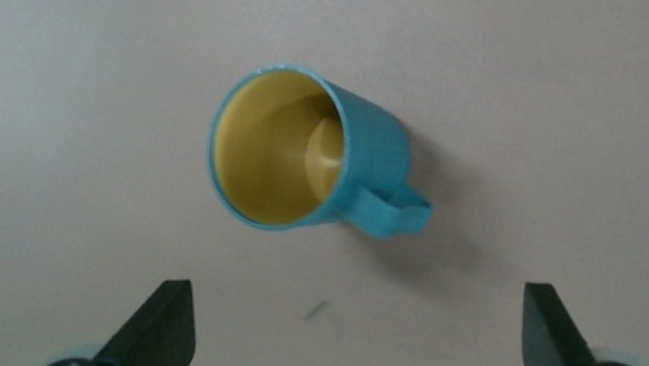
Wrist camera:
Relative to the fingertips, is the cup or the handle nearer? Use a full sentence. Answer: Between the cup and the handle, my fingertips are closest to the handle.
